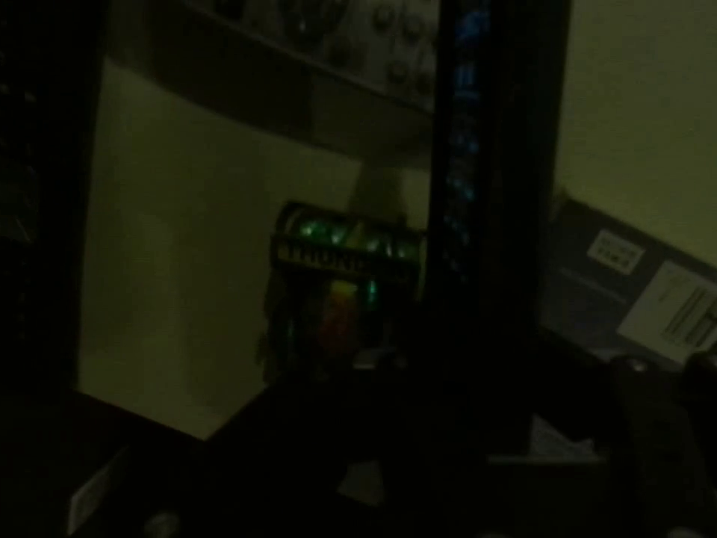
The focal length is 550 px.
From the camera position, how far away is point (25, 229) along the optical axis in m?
0.235

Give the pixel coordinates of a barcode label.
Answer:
(691, 300)

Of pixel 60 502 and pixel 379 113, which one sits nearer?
pixel 379 113

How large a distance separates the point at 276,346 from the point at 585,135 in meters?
0.142

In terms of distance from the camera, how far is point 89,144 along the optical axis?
9.46 inches

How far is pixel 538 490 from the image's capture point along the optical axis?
8.5 centimetres

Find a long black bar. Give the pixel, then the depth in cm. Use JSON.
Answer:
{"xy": [500, 150], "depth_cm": 11.1}

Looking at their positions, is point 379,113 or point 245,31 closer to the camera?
point 245,31

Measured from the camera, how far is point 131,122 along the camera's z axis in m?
0.238

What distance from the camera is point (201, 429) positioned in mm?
283

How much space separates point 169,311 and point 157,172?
0.067 meters

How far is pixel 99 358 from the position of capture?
282 mm

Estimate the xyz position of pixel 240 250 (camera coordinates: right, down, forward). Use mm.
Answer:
(-53, -8, 246)

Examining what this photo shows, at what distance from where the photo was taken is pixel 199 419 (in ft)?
0.923

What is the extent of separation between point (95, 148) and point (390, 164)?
0.133 m

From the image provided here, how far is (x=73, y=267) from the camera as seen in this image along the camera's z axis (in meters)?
0.256

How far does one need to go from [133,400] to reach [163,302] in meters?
0.062

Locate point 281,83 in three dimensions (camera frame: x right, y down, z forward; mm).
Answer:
(-30, -74, 218)

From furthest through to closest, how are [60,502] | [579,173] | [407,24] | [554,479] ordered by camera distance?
[60,502] > [579,173] > [407,24] > [554,479]
